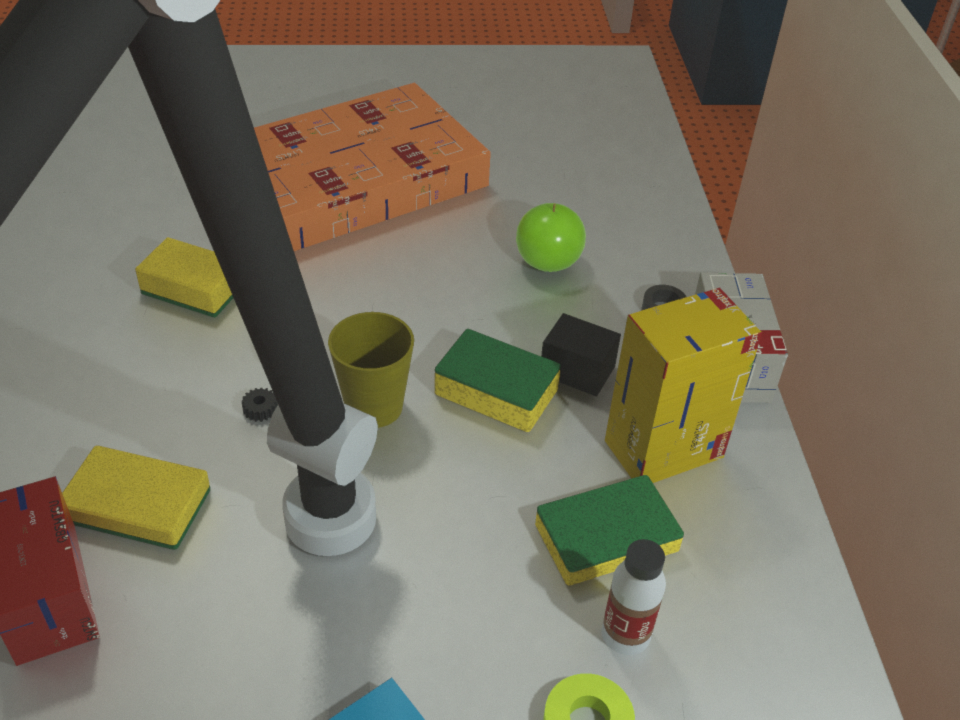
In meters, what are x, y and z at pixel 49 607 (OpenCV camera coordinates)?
(-0.337, 0.193, 0.833)

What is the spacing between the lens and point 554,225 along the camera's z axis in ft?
3.926

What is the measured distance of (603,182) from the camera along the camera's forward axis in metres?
1.382

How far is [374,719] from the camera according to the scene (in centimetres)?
81.7

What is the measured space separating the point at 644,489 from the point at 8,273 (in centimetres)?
75.4

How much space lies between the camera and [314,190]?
4.117 feet

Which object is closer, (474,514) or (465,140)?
(474,514)

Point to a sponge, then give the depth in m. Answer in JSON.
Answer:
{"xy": [136, 496], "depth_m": 0.957}

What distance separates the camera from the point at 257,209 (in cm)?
64.3

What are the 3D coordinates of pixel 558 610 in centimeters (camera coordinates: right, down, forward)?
(6.8, 21.7, 92.1)

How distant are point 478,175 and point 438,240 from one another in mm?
118

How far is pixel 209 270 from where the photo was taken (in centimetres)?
116.7

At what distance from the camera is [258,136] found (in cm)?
133.1

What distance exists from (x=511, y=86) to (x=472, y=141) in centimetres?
24.2

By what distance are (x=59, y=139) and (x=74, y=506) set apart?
53.0 cm

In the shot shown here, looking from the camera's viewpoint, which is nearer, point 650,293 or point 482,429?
point 482,429

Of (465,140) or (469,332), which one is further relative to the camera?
(465,140)

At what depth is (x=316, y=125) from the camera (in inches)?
53.33
